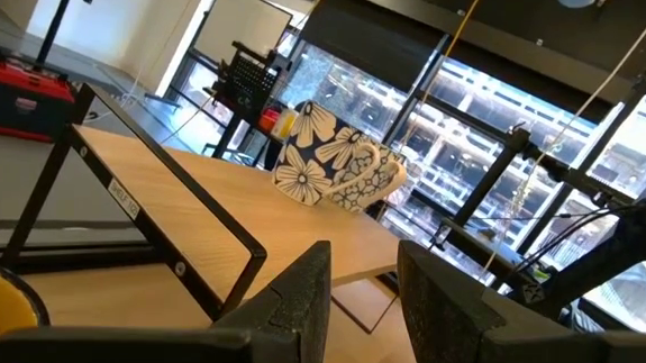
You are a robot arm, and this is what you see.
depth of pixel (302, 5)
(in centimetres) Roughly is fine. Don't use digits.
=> four hundred one centimetres
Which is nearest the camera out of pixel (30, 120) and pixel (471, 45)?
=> pixel (30, 120)
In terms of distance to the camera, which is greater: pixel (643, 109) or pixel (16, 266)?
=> pixel (643, 109)
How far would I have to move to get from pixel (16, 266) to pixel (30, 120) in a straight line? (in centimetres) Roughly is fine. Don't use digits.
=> two hundred forty-eight centimetres
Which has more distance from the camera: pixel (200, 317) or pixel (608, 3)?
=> pixel (608, 3)
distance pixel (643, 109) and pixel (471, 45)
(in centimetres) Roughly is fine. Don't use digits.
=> one hundred forty centimetres
